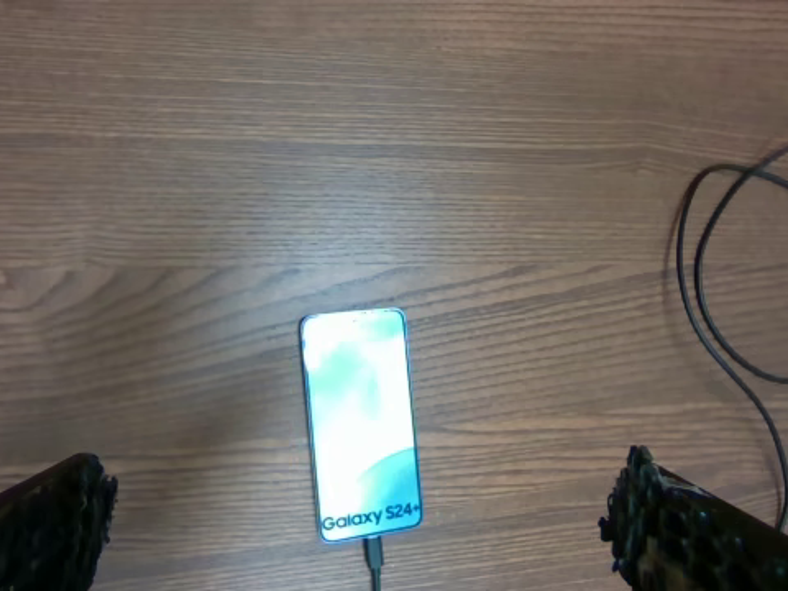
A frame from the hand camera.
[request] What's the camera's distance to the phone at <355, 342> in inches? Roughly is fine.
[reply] I'd say 15 in.
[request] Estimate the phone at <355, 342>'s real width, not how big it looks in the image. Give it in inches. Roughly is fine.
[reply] Close to 3 in.
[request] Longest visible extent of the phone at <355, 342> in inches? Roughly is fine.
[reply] around 6 in
